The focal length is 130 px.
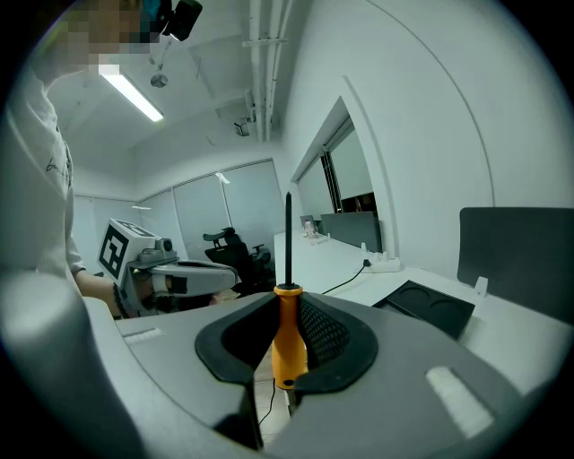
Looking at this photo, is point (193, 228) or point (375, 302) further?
point (193, 228)

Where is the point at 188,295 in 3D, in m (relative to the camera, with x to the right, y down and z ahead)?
(-0.113, 0.078, 0.124)

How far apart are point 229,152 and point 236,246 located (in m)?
2.229

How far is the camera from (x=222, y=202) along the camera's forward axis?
2.650 m

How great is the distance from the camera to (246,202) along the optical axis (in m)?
2.731

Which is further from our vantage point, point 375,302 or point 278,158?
point 278,158

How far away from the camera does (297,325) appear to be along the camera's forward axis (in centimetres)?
9.7

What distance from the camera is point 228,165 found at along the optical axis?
2.599 meters

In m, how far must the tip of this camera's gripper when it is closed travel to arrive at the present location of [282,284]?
0.008

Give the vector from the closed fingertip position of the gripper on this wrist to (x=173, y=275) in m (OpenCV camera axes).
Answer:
(-0.120, 0.001, 0.013)

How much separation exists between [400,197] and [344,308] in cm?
72.3

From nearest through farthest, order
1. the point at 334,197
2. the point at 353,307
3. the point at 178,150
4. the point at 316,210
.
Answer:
1. the point at 353,307
2. the point at 334,197
3. the point at 316,210
4. the point at 178,150

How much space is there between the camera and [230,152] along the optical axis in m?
2.583

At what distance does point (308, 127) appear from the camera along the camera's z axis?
1284mm

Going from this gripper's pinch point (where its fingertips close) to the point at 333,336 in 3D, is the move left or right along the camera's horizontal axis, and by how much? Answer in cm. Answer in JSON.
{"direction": "right", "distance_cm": 3.0}

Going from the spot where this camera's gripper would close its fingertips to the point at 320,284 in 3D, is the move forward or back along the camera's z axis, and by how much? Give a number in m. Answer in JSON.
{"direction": "forward", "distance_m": 0.473}

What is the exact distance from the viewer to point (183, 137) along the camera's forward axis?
2344mm

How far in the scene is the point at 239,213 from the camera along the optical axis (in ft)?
8.942

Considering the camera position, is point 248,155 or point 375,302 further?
point 248,155

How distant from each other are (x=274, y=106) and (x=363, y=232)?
3.012 m

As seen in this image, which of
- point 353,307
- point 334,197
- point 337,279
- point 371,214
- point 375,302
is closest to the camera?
point 353,307

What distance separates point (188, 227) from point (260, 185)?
5.971 feet

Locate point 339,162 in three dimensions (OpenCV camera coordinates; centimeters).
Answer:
(52.2, -65.6, 126.0)

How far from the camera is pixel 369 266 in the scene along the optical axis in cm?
54.9

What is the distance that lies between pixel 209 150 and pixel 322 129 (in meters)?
2.619

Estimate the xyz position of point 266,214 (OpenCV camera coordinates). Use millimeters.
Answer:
(-450, -258, 2817)

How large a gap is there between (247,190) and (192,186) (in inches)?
48.71
